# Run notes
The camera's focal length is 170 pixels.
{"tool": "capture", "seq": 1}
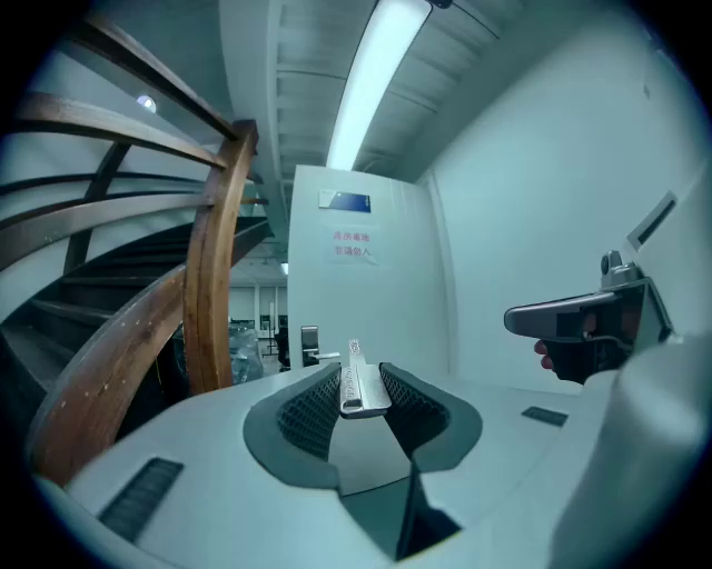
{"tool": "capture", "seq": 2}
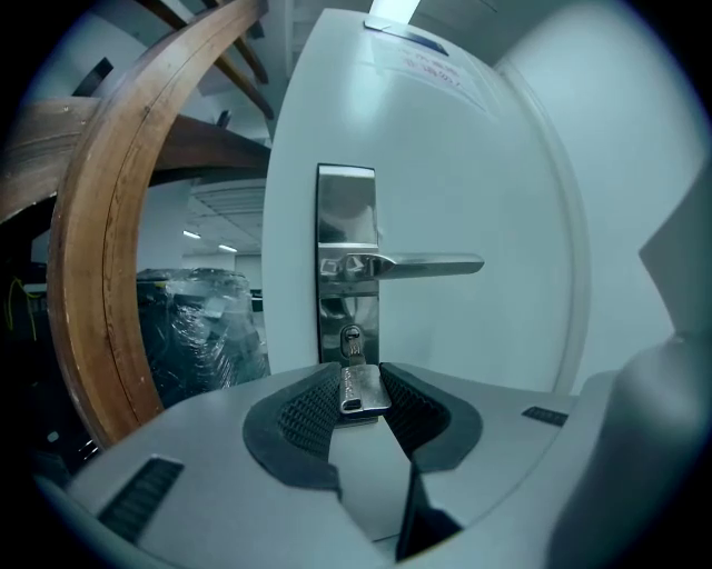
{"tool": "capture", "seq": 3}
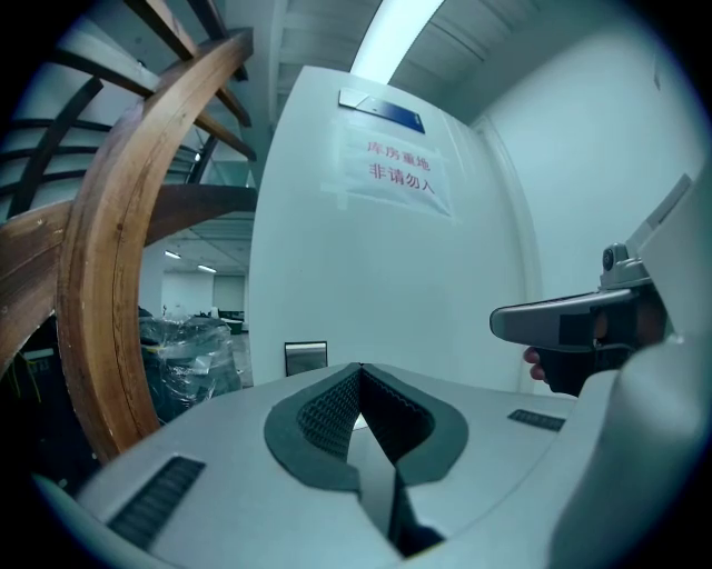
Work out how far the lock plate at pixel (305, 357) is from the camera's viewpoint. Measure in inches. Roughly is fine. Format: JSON {"result_in": 10}
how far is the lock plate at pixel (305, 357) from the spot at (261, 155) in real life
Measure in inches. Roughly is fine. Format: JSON {"result_in": 60}
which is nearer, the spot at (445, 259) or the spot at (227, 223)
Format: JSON {"result": "spot at (445, 259)"}
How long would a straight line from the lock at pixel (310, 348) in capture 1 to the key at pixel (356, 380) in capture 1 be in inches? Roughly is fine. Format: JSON {"result_in": 26}
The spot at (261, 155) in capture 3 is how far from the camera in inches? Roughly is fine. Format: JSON {"result_in": 40}
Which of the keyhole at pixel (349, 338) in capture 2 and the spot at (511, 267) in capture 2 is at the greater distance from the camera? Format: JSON {"result": "spot at (511, 267) in capture 2"}
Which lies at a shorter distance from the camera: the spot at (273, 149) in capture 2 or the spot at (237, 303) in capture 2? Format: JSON {"result": "spot at (273, 149) in capture 2"}
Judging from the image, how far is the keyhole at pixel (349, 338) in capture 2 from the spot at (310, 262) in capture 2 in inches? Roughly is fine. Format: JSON {"result_in": 3}
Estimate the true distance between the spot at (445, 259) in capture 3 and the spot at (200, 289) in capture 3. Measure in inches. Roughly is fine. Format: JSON {"result_in": 161}
